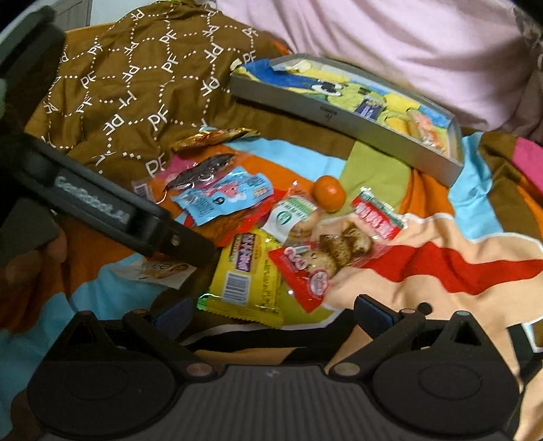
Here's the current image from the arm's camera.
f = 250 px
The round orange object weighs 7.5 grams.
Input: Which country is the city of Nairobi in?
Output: Nairobi is in Kenya.
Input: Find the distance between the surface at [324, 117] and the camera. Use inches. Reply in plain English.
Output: Estimated at 11.4 inches.
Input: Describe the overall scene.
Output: A pile of small, colourful packets lies on a brightly patterned cloth, with a small round orange object beside them. A grey-rimmed tray sits behind the pile, and black gripper parts reach in from the left and the bottom.
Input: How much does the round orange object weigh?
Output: 7.5 grams
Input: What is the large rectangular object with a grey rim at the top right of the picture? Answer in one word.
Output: Tray
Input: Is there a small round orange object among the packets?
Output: Yes, a small round orange object sits among the packets.
